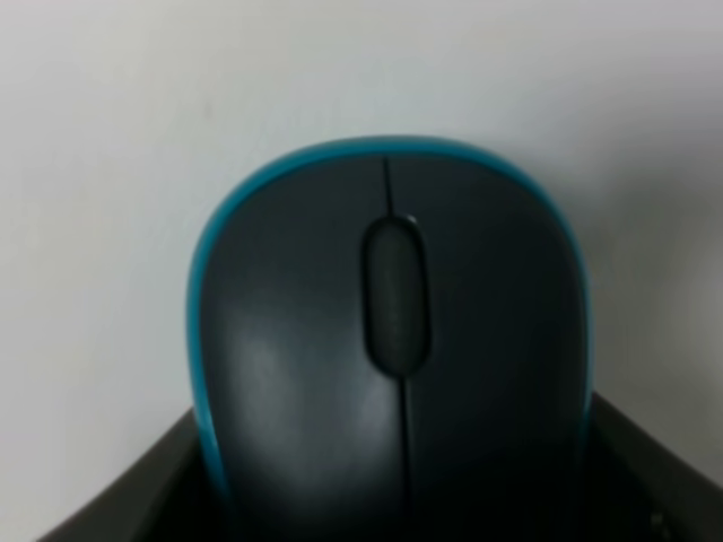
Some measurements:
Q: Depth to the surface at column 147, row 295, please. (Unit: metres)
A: Close to 0.143 metres.
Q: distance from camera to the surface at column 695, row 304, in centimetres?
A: 15.4 centimetres from the camera.
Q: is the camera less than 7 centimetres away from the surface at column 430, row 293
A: nope
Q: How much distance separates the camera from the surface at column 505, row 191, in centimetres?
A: Depth: 10.4 centimetres.
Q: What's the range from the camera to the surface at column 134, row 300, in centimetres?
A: It's 14.4 centimetres away.
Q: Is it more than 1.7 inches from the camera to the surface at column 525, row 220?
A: yep
